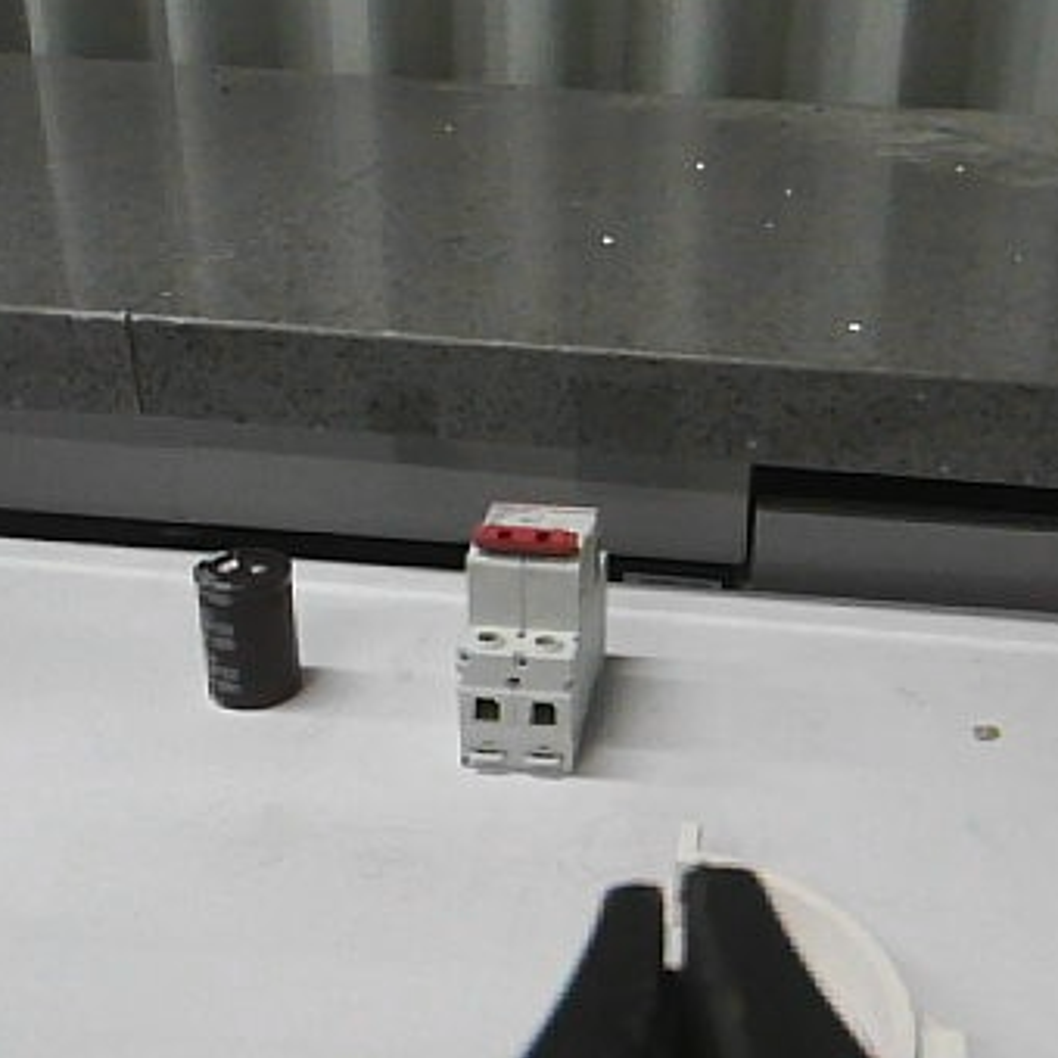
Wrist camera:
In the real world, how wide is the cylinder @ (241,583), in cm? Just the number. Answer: 2.8
